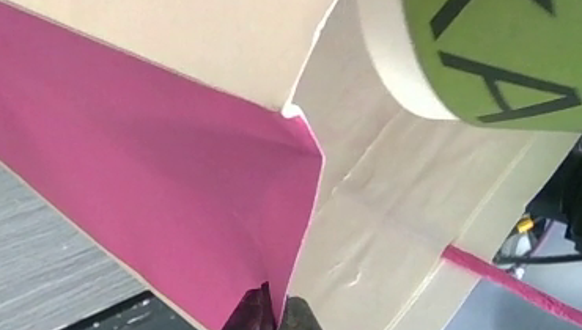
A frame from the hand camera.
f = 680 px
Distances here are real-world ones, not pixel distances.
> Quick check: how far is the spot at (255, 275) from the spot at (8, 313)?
Around 277 millimetres.
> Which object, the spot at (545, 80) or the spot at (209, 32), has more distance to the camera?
The spot at (545, 80).
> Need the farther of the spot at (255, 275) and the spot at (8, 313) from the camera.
The spot at (8, 313).
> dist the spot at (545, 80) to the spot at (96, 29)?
Around 84 millimetres.
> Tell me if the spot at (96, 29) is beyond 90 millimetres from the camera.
Yes.
